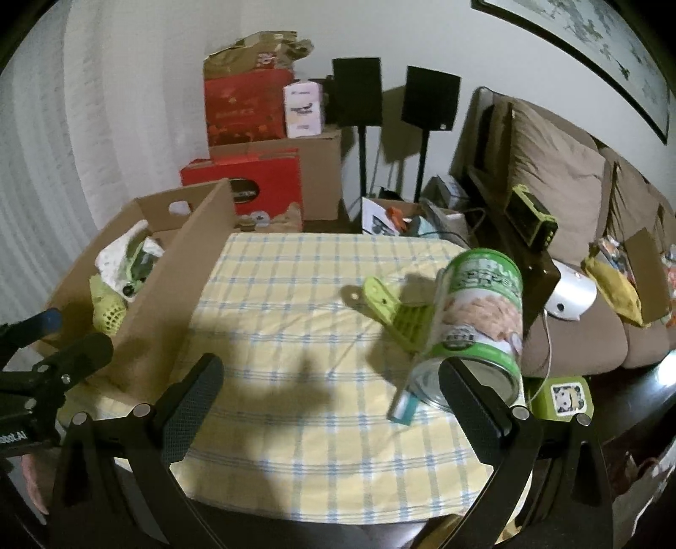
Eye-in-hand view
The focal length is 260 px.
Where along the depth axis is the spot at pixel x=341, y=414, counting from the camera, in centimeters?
Roughly 22.3 centimeters.
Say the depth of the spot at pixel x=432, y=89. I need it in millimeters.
I'd estimate 635 millimeters.
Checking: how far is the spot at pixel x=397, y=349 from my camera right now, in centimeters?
Maybe 27.3 centimeters.
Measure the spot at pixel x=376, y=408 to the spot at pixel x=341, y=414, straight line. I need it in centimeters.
~3.5 centimeters
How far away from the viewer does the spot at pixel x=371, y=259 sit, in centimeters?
It's 38.5 centimeters away.
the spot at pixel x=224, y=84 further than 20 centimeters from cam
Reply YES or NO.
YES.
